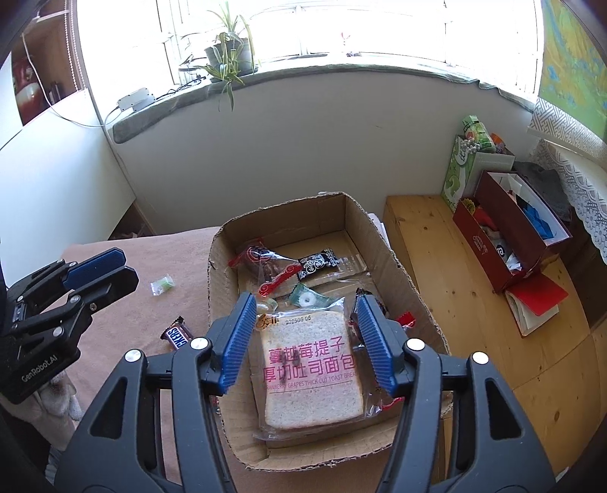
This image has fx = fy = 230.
Question: Tell me by how much point (224, 159) is farther from the camera than the windowsill located at (303, 68).
Answer: 0.184 meters

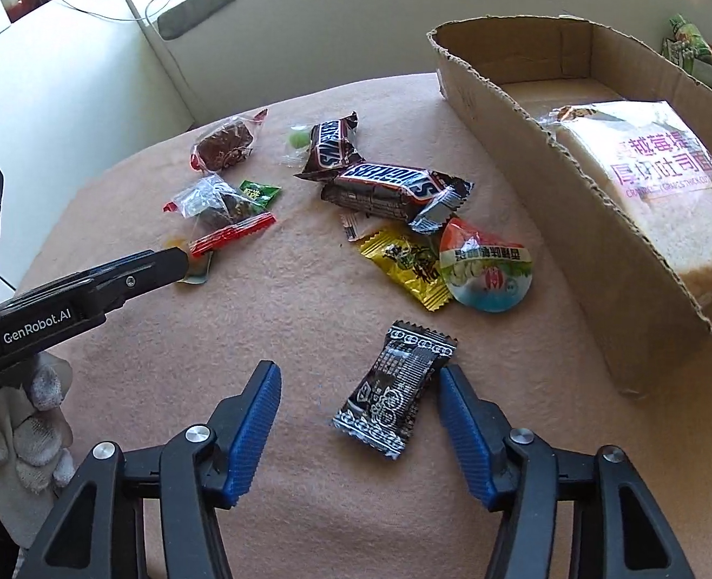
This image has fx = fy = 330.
Question: Tell me by how much the round jelly cup located at (488, 272) is farther from the camera than the cardboard box located at (543, 160).
Answer: 0.021 meters

